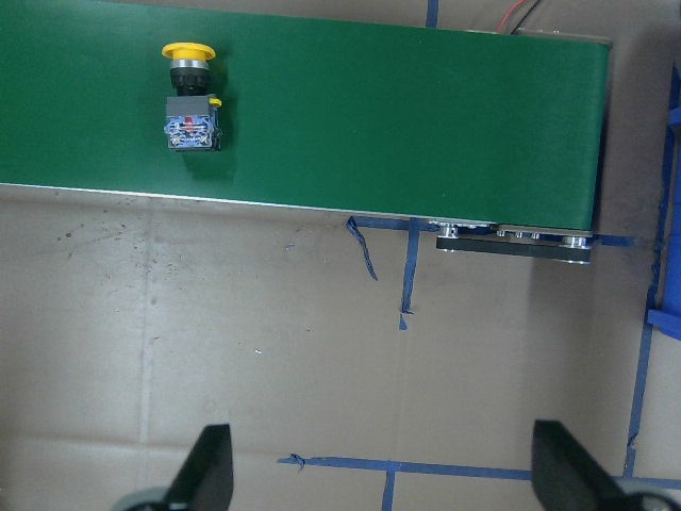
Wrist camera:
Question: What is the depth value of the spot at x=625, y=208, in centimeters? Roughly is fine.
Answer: 47

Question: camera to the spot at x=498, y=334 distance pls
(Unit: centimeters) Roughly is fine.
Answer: 48

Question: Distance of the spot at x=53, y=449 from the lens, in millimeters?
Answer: 486

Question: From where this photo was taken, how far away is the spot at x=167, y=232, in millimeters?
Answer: 471

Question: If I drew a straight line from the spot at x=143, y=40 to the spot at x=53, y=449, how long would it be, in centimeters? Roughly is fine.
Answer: 40

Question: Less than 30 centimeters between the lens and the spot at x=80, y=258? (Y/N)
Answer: N

